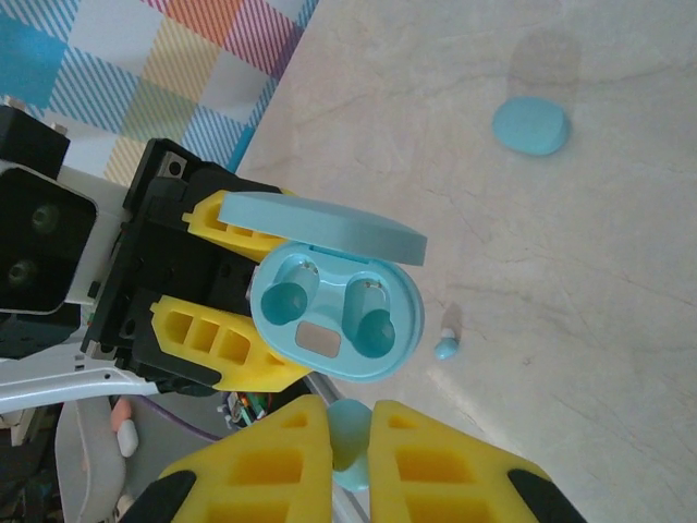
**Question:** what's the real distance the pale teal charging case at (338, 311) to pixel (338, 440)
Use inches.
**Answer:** About 1.9in.

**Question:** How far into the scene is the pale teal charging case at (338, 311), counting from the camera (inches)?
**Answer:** About 5.2in.

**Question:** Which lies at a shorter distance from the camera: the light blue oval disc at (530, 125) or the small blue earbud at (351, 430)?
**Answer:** The small blue earbud.

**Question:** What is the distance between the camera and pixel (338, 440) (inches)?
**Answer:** About 3.5in.

